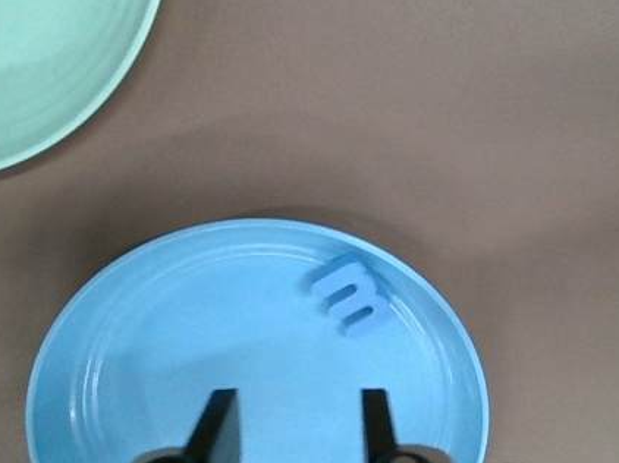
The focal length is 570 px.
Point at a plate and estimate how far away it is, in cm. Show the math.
Pixel: (233, 304)
Edge pixels: (30, 389), (486, 389)
Apparent span = 486 - 30 = 456 px
Actual span ≈ 18.9 cm
Distance from the camera = focal length · actual span / apparent span = 570 · 18.9 / 456 = 23.6 cm
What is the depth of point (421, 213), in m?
0.249
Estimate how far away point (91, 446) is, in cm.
24.9
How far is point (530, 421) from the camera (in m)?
0.277
